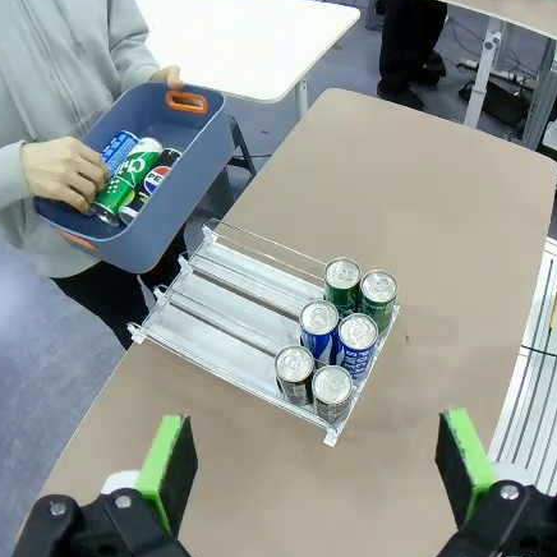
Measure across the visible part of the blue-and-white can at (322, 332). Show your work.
Real size ≈ 4.5 cm
Endpoints: (302, 332), (336, 332)
Size in pixels = 336 - 302 = 34 px
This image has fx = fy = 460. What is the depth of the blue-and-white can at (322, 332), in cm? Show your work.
Depth = focal length · real size / size in pixels = 460 · 4.5 / 34 = 60.9 cm
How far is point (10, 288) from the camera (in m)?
1.84
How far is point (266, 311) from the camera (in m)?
0.76
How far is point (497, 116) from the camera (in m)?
2.47
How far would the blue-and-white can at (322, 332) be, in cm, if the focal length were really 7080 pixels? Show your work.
Depth = focal length · real size / size in pixels = 7080 · 4.5 / 34 = 937.1 cm
